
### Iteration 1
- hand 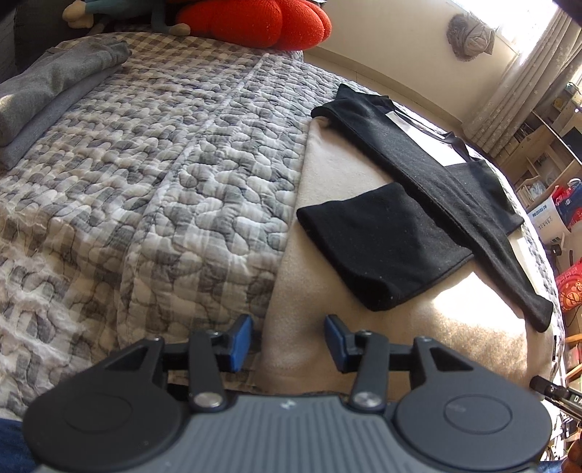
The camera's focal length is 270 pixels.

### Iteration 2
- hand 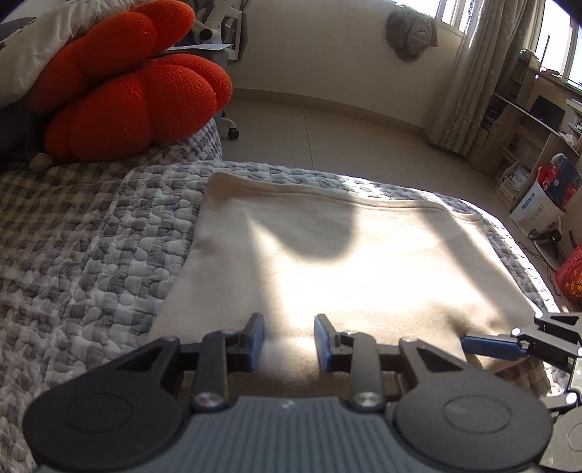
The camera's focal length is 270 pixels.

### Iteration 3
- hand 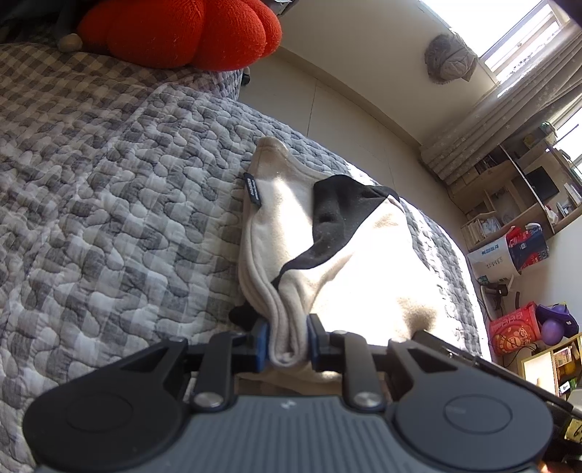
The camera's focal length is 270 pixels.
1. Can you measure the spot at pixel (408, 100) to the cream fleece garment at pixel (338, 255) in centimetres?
About 225.5 cm
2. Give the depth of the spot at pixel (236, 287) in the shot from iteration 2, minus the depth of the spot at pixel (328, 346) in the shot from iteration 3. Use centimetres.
8.6 cm
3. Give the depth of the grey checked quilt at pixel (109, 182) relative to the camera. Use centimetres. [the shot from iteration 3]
About 17.6 cm
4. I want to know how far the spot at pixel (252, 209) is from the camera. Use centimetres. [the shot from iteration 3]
About 19.9 cm
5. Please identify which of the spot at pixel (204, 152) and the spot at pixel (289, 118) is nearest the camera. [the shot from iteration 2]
The spot at pixel (204, 152)
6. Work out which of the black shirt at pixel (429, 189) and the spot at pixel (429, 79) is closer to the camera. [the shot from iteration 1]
The black shirt at pixel (429, 189)
